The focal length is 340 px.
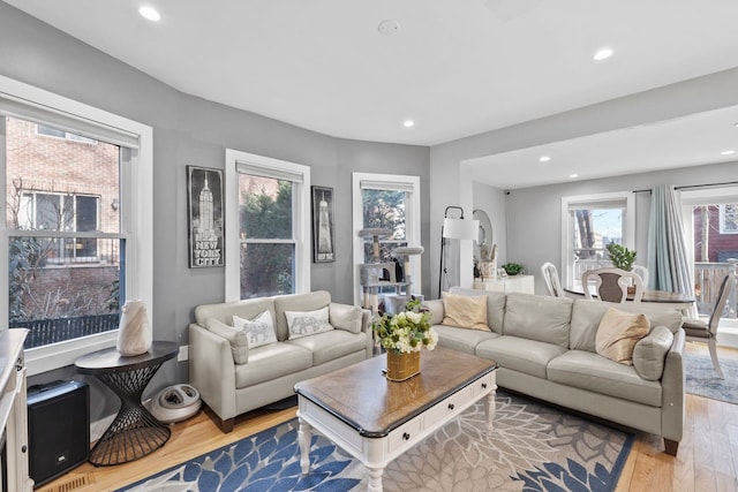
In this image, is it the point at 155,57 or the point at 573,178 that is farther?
the point at 573,178

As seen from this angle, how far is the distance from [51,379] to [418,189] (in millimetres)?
3966

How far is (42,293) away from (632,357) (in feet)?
13.2

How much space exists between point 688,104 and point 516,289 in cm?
352

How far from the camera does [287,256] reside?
3822mm

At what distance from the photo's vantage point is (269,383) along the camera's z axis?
103 inches

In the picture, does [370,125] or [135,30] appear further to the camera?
[370,125]

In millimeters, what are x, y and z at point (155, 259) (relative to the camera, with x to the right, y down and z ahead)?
(-1744, 113, 2762)

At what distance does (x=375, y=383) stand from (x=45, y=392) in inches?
74.3

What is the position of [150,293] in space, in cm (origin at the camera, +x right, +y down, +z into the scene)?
(-173, 37, 268)

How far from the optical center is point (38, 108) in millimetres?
2041

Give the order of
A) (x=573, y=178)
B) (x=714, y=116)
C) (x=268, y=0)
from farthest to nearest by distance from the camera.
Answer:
(x=573, y=178) → (x=714, y=116) → (x=268, y=0)

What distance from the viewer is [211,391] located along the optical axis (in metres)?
2.53

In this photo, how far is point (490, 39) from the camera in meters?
2.23

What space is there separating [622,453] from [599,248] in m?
4.51

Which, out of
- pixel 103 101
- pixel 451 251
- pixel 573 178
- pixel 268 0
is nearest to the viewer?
pixel 268 0

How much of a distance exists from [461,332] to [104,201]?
325 cm

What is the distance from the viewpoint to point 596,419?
8.27ft

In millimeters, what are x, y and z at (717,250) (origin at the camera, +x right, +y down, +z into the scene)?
(4949, 65, 4805)

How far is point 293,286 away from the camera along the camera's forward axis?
3867mm

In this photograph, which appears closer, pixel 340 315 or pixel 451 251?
pixel 340 315

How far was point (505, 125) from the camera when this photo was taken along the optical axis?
381cm

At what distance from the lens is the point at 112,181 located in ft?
8.42
